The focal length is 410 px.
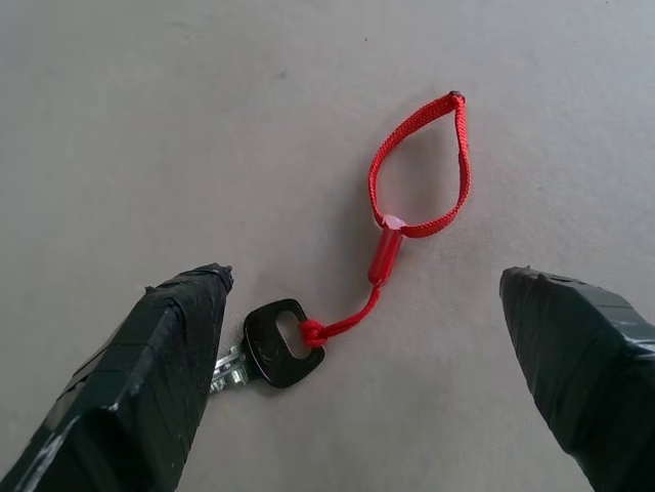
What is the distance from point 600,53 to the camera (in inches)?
5.71

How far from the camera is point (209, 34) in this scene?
15.5cm

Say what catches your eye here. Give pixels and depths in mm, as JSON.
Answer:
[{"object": "red keychain", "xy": [419, 170], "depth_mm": 136}, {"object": "small dark key", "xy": [276, 346], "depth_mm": 122}]

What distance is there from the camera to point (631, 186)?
0.429 feet

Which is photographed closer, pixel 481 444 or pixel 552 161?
pixel 481 444

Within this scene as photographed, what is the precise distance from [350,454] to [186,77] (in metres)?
0.140

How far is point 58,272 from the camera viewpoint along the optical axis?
13.0cm

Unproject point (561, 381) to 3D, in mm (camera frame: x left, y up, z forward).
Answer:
(-45, -25, 74)

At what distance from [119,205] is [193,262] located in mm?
34

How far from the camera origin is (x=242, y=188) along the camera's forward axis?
5.46 inches

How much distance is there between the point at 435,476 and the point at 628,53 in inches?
6.29

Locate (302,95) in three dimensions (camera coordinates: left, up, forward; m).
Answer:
(0.007, 0.055, 0.148)

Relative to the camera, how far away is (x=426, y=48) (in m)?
0.151

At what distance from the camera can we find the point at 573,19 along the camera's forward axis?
150 mm

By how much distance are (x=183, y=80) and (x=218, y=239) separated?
2.51 inches

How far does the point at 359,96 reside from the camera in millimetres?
147

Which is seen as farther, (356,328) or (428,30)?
(428,30)

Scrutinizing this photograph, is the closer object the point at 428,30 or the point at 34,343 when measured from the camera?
the point at 34,343
